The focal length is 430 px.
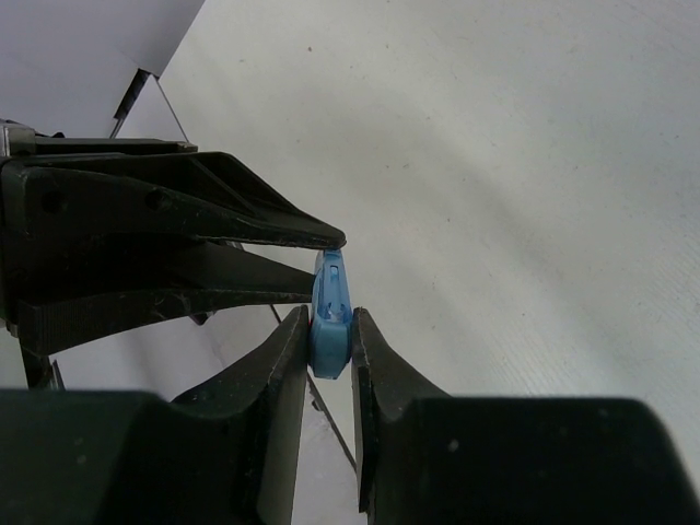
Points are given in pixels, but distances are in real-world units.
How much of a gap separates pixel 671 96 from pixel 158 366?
613mm

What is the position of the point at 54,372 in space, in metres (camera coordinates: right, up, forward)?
(-0.546, -0.190, 0.780)

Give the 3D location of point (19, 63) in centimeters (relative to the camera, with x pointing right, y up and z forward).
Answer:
(-46.9, 29.0, 60.0)

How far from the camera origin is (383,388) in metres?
0.079

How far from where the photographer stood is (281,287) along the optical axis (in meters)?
0.199

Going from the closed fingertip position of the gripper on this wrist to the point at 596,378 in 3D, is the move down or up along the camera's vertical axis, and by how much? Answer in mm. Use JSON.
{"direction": "down", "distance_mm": 56}

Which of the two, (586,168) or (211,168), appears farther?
(586,168)

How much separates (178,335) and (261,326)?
16.0 cm

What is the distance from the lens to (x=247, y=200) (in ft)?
0.676

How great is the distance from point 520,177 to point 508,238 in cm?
4.7

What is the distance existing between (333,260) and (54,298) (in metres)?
0.104

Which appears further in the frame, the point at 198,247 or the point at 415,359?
the point at 415,359

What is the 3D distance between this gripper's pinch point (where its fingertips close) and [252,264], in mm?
78

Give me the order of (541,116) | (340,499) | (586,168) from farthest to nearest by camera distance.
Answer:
(340,499)
(541,116)
(586,168)

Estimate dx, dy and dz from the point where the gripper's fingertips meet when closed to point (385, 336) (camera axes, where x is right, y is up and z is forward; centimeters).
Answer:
(3.7, -4.3, 22.8)

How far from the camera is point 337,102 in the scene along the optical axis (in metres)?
0.441

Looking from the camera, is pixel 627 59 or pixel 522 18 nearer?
pixel 627 59

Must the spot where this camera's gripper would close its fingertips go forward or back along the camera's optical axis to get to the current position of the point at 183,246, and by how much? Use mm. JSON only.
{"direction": "forward", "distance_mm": 61}

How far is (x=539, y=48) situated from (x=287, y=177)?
10.63 inches

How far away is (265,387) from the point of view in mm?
79

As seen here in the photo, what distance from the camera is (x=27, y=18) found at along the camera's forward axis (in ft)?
1.858

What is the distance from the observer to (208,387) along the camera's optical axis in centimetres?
7.8

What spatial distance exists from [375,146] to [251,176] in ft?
0.715

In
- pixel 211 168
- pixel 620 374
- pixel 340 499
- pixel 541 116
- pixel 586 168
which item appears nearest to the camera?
pixel 211 168

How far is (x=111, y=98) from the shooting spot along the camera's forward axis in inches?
27.48

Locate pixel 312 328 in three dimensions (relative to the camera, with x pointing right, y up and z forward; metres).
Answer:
(-0.012, -0.019, 0.134)

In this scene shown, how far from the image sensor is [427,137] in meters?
0.375
